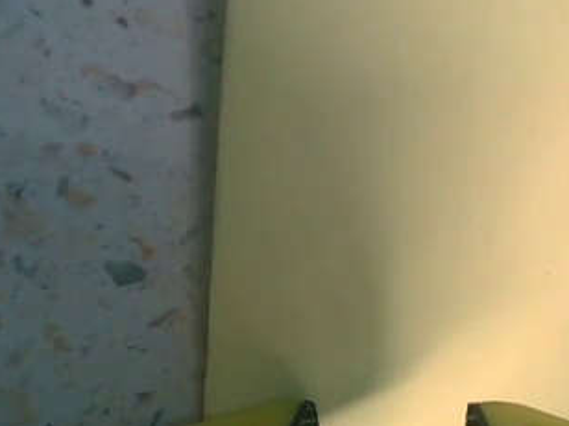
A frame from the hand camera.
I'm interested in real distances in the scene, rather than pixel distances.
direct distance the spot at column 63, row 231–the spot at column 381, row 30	1.6 inches
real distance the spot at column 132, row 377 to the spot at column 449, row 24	2.2 inches
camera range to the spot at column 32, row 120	2.7 inches
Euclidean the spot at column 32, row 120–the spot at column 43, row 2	0.4 inches
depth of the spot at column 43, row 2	2.6 inches
